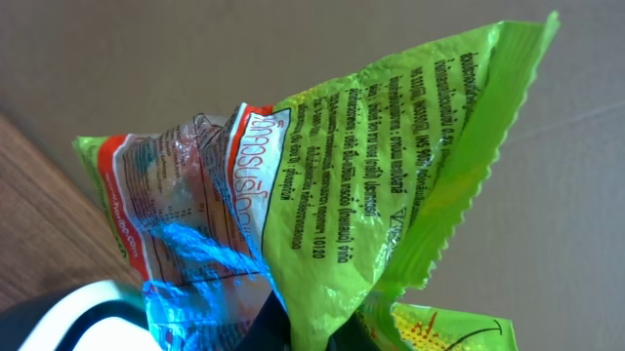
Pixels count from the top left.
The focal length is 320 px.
Query: What is the true 3D distance from the surface at x=570, y=92 to the surface at x=19, y=168 (inches)? Digits only.
Result: 13
Query: The surface at x=525, y=210 is how far from the camera (inches)? Digits only.
Result: 9
Query: distance from camera to the surface at x=570, y=92 (inches)? Digits only.
Result: 7
Query: Could you figure out which of the surface at x=517, y=301 and the surface at x=19, y=168 is farther away?
Result: surface at x=517, y=301
Query: The surface at x=185, y=71 is how far from the camera (inches)? Digits only.
Result: 7
Query: How far off is the surface at x=525, y=210 from the surface at x=517, y=301 (inches)? Digits only.
Result: 4
Query: Give me the depth of the surface at x=564, y=124. [inches] Digits only.
Result: 7
